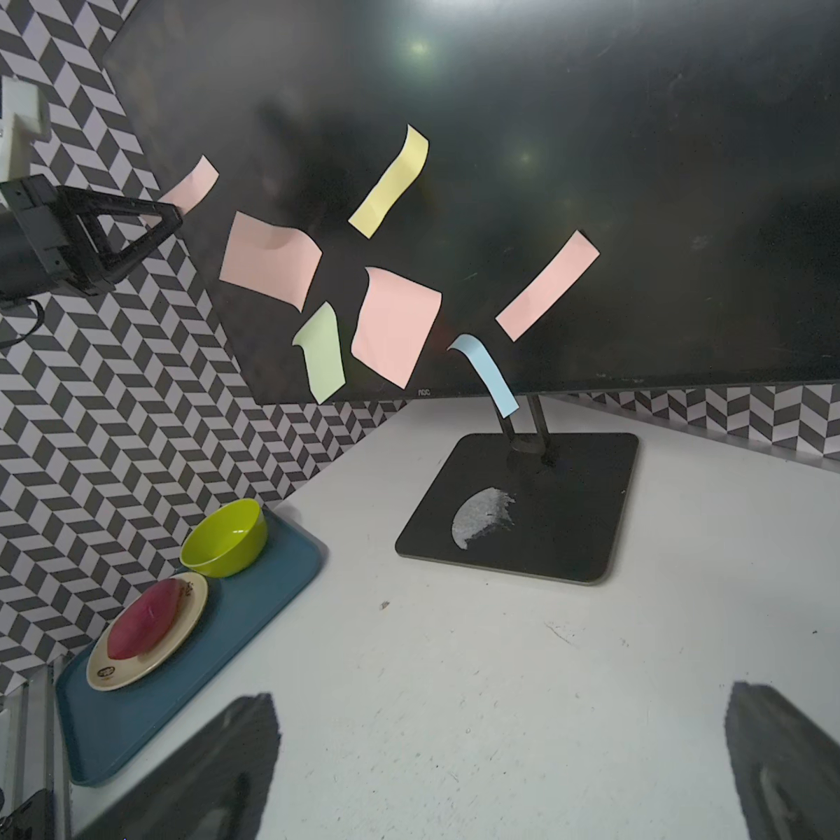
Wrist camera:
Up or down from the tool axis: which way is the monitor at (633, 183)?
up

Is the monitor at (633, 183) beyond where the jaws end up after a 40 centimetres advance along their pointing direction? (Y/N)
N

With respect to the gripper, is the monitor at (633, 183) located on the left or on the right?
right

